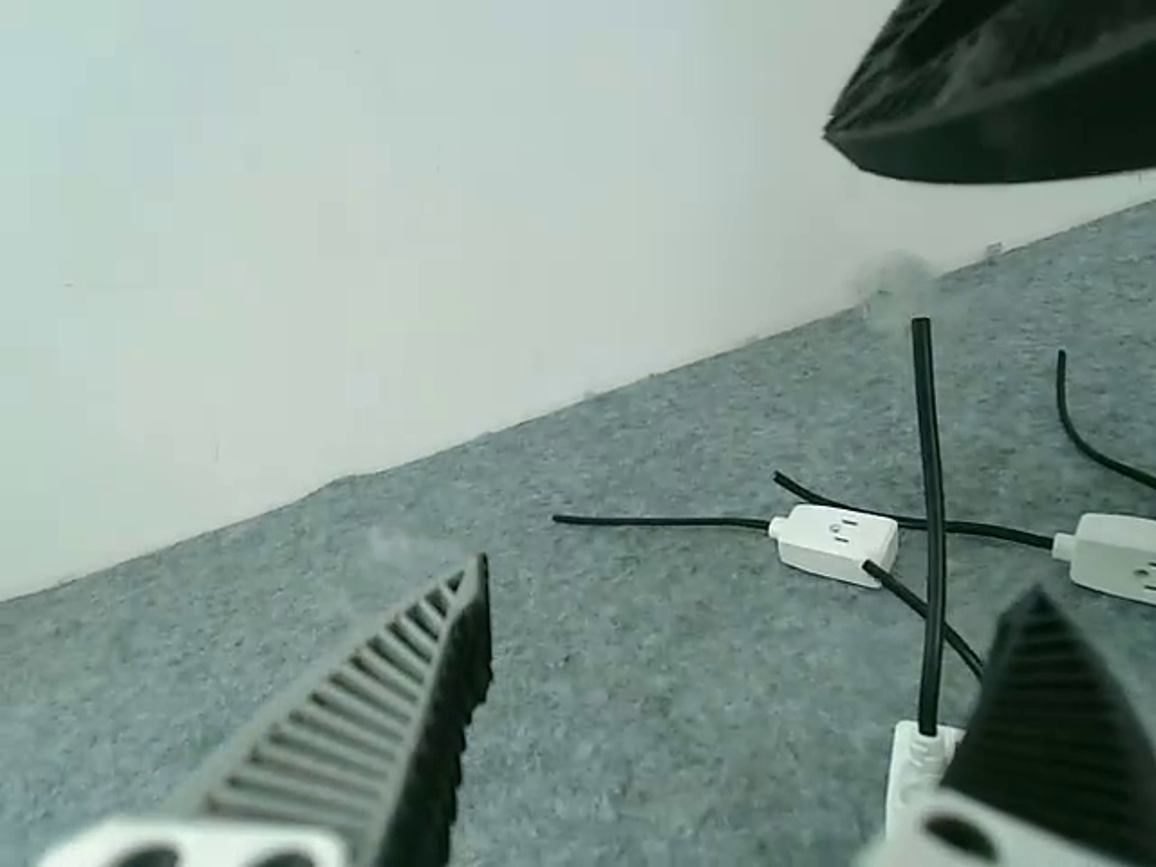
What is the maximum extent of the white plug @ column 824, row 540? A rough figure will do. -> 6 cm
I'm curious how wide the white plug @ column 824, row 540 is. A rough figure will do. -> 3 cm
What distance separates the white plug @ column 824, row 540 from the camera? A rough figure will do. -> 38 cm
